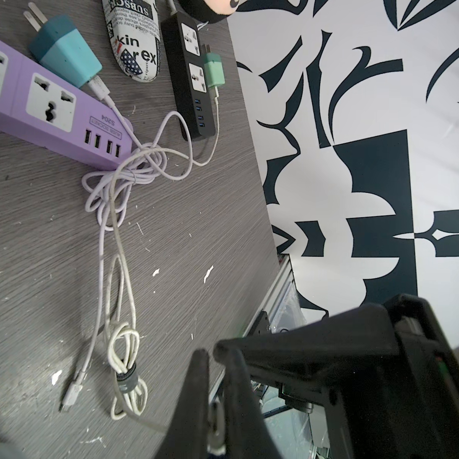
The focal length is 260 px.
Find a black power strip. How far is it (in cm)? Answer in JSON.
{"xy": [181, 39], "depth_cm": 35.7}
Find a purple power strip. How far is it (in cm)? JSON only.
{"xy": [91, 139], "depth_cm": 23.2}
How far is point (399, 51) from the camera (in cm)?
47.5
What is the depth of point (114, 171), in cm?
25.9
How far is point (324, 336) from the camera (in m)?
0.108
